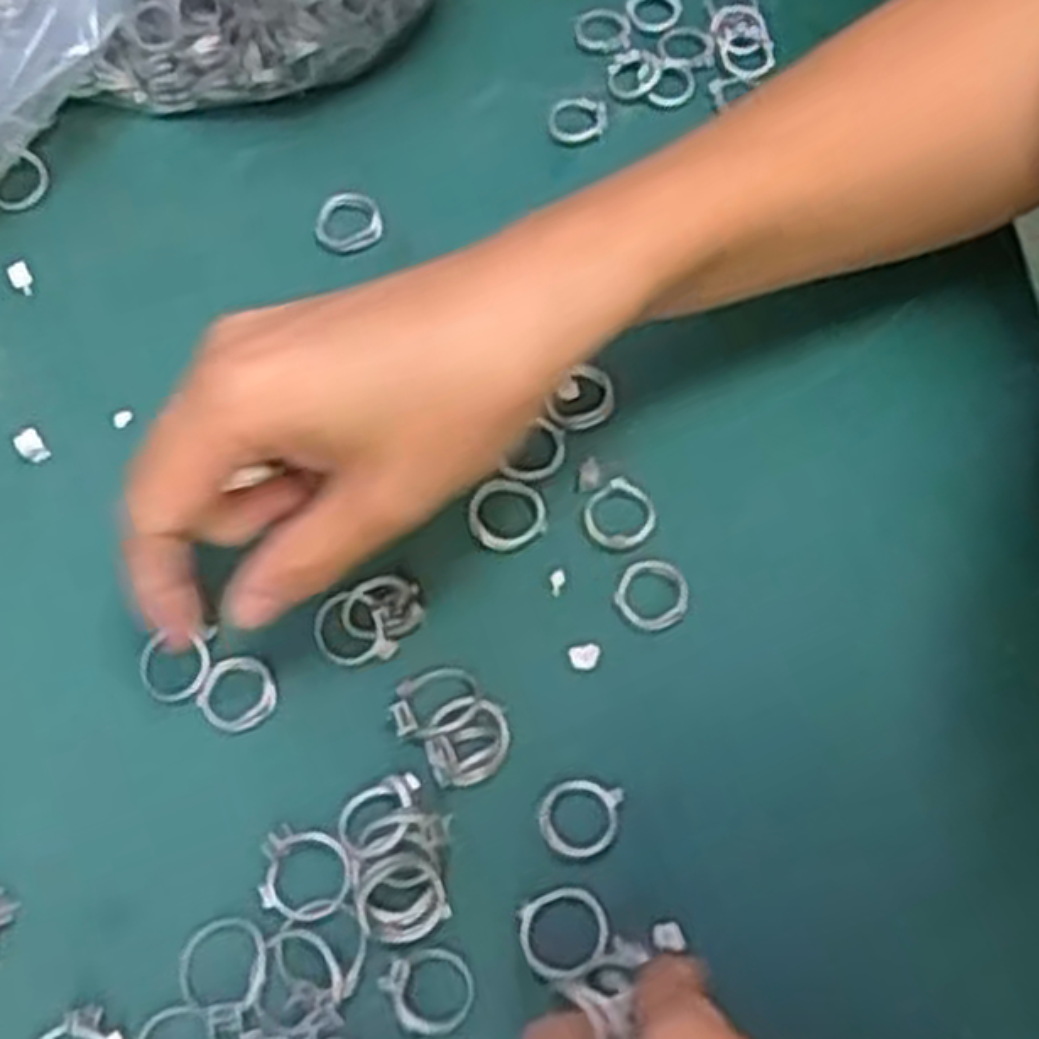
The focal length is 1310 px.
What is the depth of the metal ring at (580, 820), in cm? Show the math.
Endpoints: (537, 820), (621, 820)
Real span ≈ 2.2 cm
Span in the image = 621 - 537 = 84 px
Depth = focal length × real span / span in the image = 1310 × 2.2 / 84 = 34.3 cm
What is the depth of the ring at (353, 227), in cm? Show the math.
Endpoints: (314, 226), (384, 226)
Real span ≈ 2.4 cm
Span in the image = 384 - 314 = 70 px
Depth = focal length × real span / span in the image = 1310 × 2.4 / 70 = 44.9 cm
